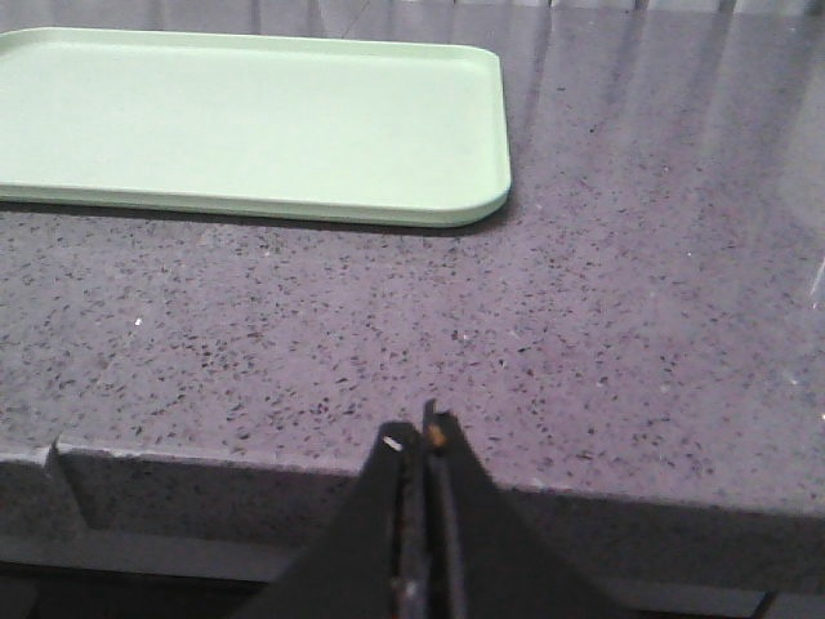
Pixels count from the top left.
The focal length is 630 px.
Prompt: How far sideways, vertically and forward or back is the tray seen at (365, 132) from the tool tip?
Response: Left: 3.0 cm / up: 2.9 cm / forward: 28.3 cm

